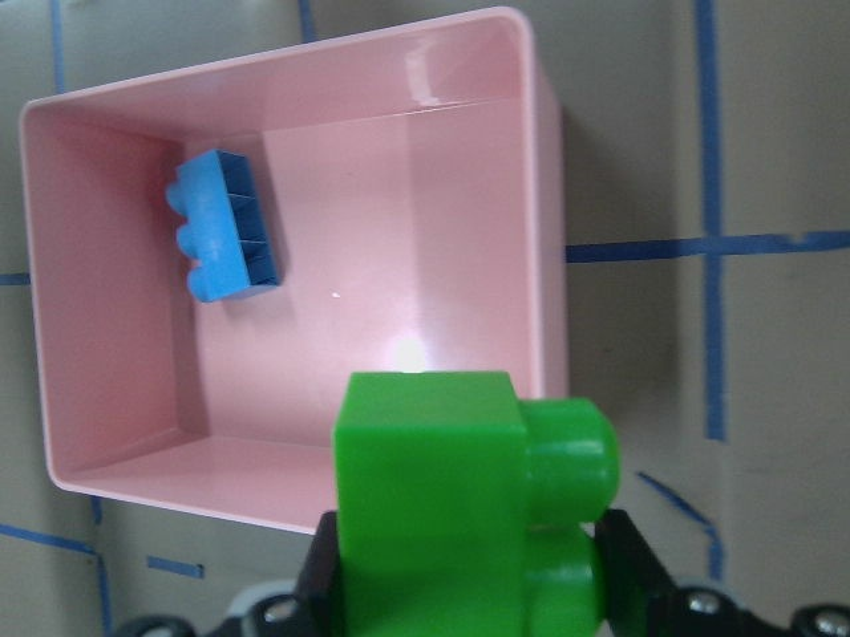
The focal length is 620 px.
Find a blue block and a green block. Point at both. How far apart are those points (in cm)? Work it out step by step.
Blue block: pixel (222, 235), depth ≈ 40.8 cm
Green block: pixel (468, 483), depth ≈ 12.6 cm
Offset across the image ≈ 16.9 cm
Depth offset = 40.8 - 12.6 = 28.2 cm
Distance = sqrt(offset across the image^2 + depth offset^2) = sqrt(16.9^2 + 28.2^2) = 32.9 cm
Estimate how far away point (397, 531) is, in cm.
12.7
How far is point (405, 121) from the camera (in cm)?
38.6
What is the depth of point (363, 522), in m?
0.127
